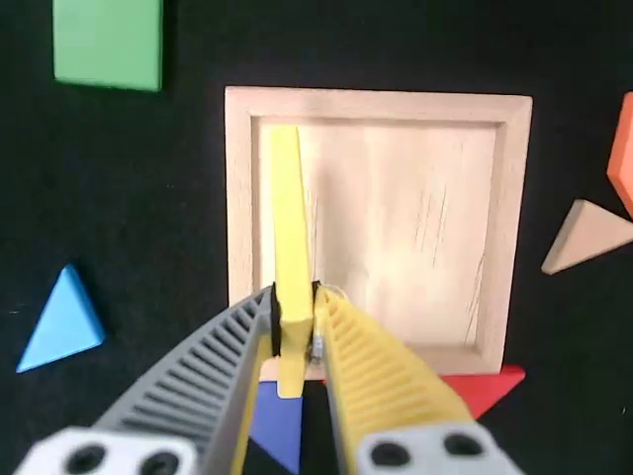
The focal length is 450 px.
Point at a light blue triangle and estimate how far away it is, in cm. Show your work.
Position in the image: (62, 322)
Endpoints: (40, 315), (101, 343)
Size in the image = √((101 - 40)² + (343 - 315)²) = 67 px
True size ≈ 2.5 cm
Depth = focal length · true size / size in the image = 450 · 2.5 / 67 = 16.8 cm
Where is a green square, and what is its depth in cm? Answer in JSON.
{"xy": [107, 44], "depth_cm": 15.8}
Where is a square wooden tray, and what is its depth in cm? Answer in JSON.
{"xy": [378, 97], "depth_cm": 17.2}
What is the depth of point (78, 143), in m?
0.169
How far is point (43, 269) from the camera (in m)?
0.176
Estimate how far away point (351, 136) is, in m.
0.177
